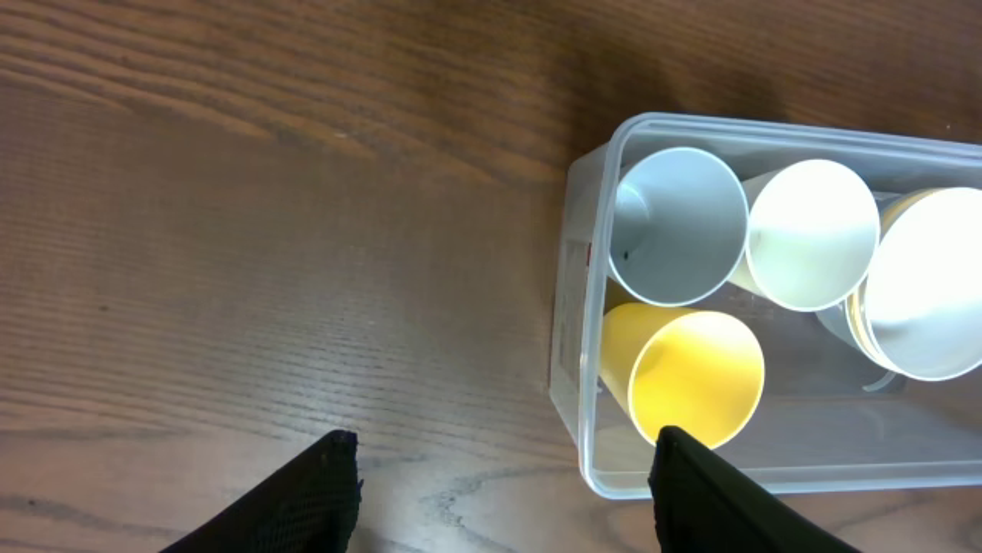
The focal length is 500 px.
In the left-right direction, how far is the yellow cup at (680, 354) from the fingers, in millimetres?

113 millimetres to the right

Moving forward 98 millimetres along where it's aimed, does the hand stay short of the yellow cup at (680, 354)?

yes

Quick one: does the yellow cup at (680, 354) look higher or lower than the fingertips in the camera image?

higher

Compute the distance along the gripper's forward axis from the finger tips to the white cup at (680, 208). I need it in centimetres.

20.6 centimetres

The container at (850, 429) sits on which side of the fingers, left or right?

right

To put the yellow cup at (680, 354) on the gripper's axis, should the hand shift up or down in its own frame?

down

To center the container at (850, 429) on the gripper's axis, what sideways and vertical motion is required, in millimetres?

263 millimetres to the right, 190 millimetres down

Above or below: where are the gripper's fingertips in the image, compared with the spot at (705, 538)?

above

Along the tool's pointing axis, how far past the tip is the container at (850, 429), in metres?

0.209 metres

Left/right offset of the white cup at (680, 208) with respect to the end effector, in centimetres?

10.7 centimetres to the right

